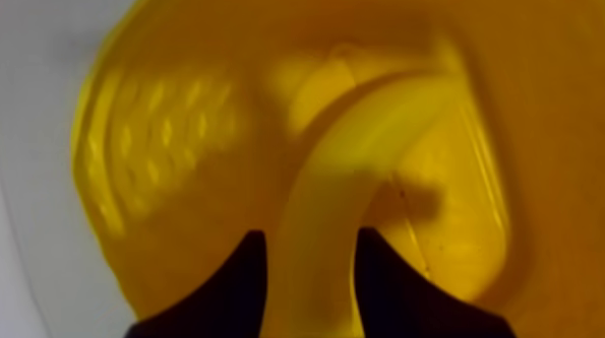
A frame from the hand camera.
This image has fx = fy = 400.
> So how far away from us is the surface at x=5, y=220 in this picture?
approx. 29.9 cm
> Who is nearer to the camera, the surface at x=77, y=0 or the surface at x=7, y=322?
the surface at x=77, y=0
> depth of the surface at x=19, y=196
approx. 28.9 cm
